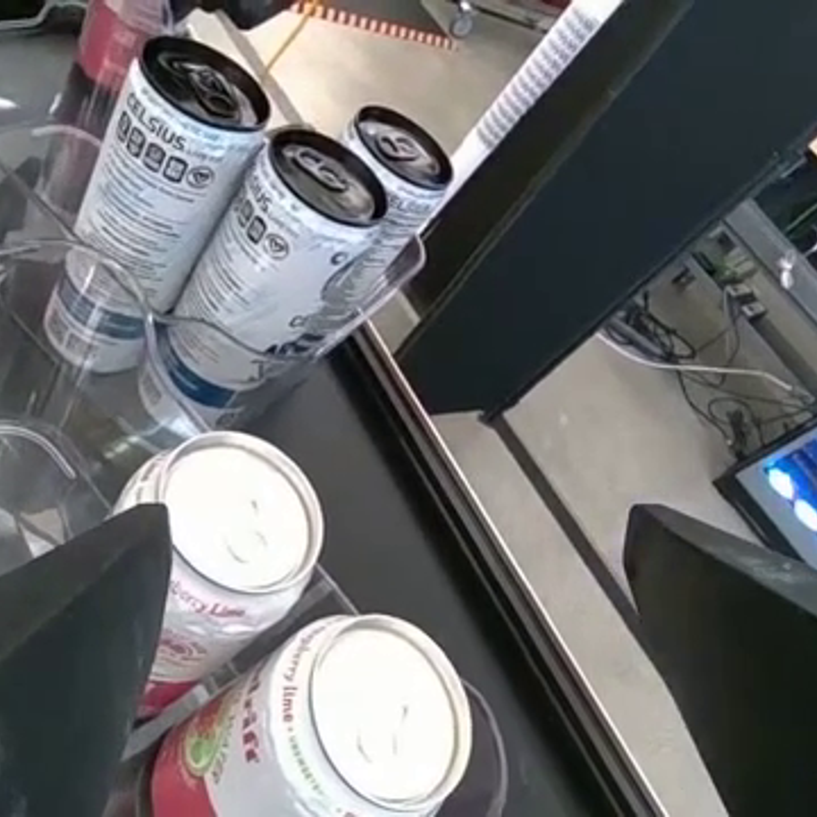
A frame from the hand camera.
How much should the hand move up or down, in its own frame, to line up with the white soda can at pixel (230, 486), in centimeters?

Down by 4.5cm.

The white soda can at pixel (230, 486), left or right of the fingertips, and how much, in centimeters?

Left by 4.1cm.

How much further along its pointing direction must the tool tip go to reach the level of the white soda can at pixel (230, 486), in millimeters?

107mm.

